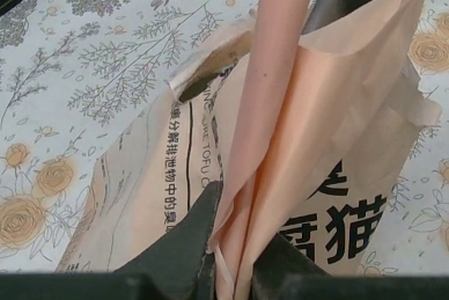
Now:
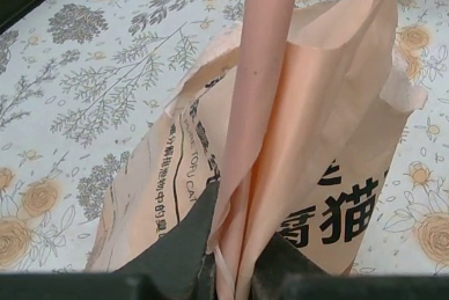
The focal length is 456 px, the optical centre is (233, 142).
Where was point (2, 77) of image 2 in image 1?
[20, 48]
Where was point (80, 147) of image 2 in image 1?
[97, 126]
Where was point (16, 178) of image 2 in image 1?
[31, 155]
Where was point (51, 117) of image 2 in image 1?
[68, 93]
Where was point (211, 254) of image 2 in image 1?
on the gripper
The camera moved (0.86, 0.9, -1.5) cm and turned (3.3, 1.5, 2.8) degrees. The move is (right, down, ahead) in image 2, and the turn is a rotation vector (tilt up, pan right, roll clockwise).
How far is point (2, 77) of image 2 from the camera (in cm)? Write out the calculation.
Same point in image 1: (20, 48)
Lens distortion: small
Corrected for the turn = (20, 48) rotated by (-3.3, -1.5, -2.8) degrees = (4, 85)
Parallax in y = 85 - 77 = 8 px, too small to triangulate
Depth by eye ≈ 42.3 cm
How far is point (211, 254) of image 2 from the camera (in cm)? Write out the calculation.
Same point in image 1: it moves with the camera, so can't triangulate
Depth by eye ≈ 9.3 cm
